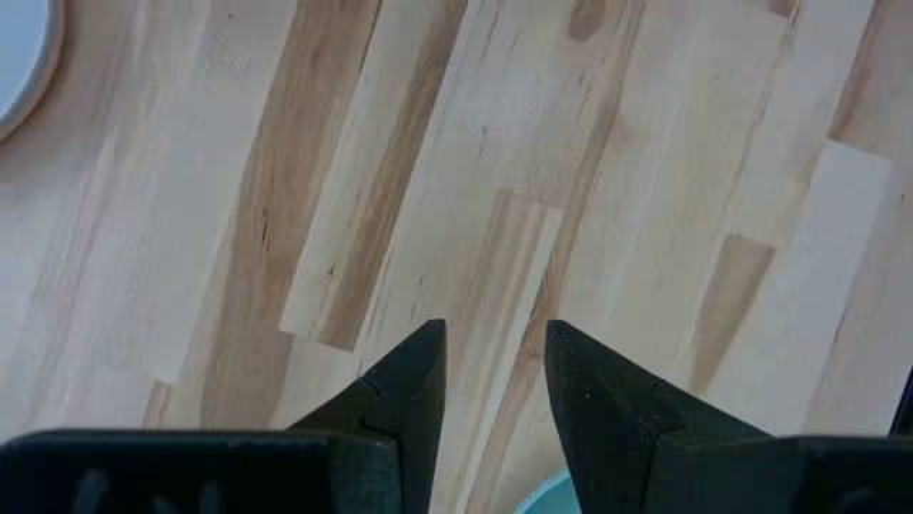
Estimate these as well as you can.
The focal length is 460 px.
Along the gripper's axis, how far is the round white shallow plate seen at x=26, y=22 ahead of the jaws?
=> approx. 17.6 centimetres
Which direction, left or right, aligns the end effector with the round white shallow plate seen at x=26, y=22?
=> left
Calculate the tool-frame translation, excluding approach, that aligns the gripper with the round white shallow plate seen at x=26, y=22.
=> left by 24.1 centimetres and up by 9.1 centimetres
